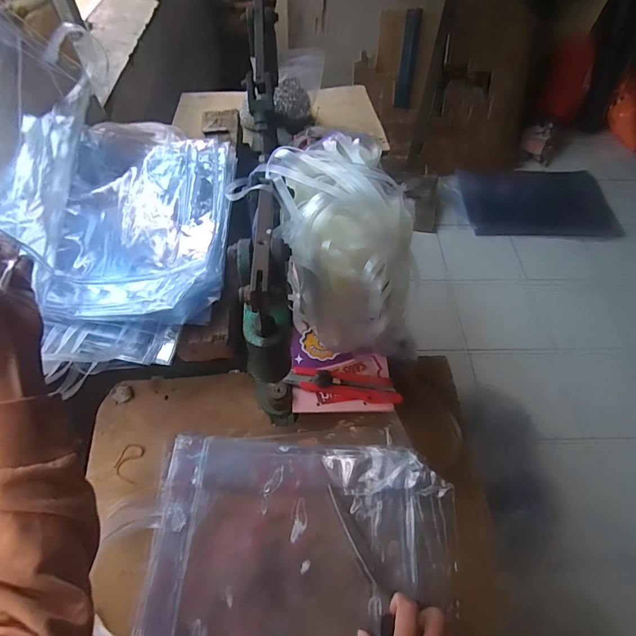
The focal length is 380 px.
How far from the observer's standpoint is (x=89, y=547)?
332 millimetres

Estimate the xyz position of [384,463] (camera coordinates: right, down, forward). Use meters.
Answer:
(0.078, 0.171, 0.451)

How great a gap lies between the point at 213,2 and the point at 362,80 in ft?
2.05

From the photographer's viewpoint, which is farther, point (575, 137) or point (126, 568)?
point (575, 137)

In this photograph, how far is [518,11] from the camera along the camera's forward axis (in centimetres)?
150.3

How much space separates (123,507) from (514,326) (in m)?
1.43

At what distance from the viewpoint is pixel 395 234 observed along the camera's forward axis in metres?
0.38

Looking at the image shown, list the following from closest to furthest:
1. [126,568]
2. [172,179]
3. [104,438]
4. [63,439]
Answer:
[63,439]
[126,568]
[104,438]
[172,179]

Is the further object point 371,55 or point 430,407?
point 371,55

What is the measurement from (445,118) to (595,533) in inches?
63.27

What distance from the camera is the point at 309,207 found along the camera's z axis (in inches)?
15.12

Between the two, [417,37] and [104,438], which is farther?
[417,37]

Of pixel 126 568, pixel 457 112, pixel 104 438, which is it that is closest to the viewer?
pixel 126 568

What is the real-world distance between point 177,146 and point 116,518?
53.0 centimetres

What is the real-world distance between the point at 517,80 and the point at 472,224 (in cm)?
64.1

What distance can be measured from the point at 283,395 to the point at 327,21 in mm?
1559

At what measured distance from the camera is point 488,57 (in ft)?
5.17

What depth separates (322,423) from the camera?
0.50 meters

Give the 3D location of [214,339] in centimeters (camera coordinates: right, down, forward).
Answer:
(-12.7, 2.6, 47.0)

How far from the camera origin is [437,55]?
59.45 inches

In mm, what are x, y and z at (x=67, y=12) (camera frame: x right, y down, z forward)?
(-557, -679, 855)

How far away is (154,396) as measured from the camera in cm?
50.5

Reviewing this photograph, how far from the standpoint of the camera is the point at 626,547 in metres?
1.04
